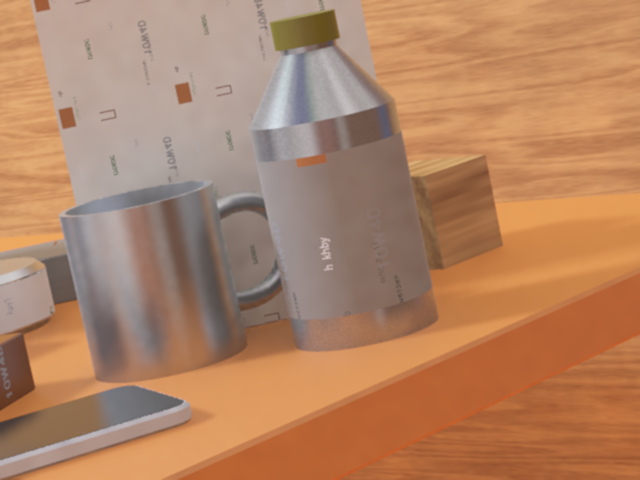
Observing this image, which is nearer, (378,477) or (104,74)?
(104,74)

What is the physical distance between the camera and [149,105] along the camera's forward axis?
39.76 inches

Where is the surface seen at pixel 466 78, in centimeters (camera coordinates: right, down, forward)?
(10.6, -11.6, 150.6)

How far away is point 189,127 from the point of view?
101.3cm

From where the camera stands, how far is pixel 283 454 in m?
0.808

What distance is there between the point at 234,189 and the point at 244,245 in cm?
2.8

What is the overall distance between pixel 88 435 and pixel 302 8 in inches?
10.88

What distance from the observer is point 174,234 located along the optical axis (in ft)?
3.104

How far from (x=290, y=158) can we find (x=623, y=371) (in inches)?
24.11

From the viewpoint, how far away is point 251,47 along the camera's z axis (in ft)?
3.318

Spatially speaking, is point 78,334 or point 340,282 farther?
point 78,334

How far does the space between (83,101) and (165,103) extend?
0.129ft

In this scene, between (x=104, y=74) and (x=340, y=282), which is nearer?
(x=340, y=282)

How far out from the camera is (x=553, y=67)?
4.758ft

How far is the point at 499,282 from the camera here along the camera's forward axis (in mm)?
1013

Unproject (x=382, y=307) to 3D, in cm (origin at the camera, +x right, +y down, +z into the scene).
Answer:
(2.8, 3.0, 92.7)

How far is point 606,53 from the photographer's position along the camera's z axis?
4.647ft
